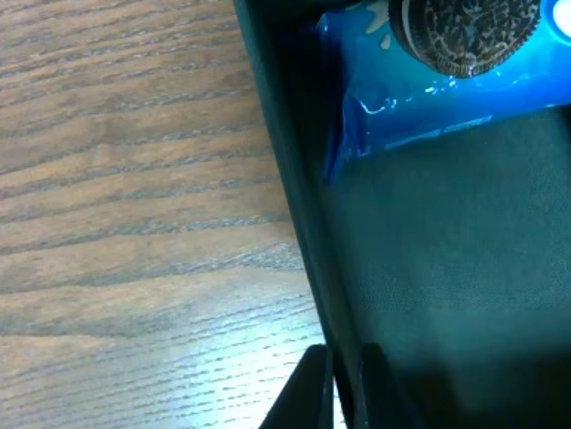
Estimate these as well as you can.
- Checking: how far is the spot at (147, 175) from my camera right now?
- ~18.0 cm
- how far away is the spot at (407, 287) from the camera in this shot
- ~16.7 cm
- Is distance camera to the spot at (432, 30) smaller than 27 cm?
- yes
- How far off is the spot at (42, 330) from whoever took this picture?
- ~18.9 cm
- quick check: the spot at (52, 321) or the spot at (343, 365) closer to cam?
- the spot at (343, 365)
